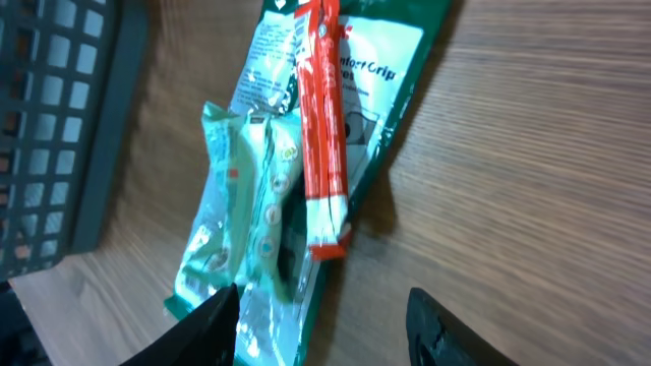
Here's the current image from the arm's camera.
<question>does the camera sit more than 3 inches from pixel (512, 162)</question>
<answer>Yes</answer>
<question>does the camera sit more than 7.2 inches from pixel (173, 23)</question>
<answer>Yes</answer>
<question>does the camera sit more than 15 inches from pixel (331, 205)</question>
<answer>No</answer>
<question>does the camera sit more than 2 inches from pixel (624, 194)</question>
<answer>Yes</answer>
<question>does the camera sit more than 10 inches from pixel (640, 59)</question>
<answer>No</answer>
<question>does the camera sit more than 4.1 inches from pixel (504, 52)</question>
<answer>Yes</answer>
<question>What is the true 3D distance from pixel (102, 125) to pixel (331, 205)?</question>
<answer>Approximately 12.3 inches</answer>
